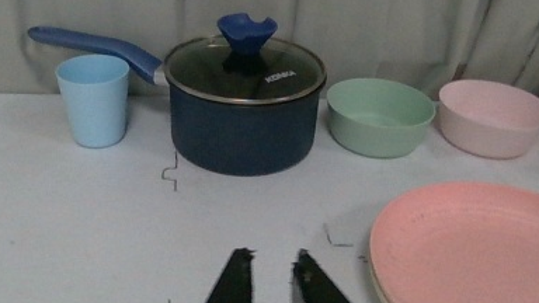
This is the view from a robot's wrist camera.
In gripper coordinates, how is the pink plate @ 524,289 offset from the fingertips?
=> right 236 mm, then down 249 mm, then forward 235 mm
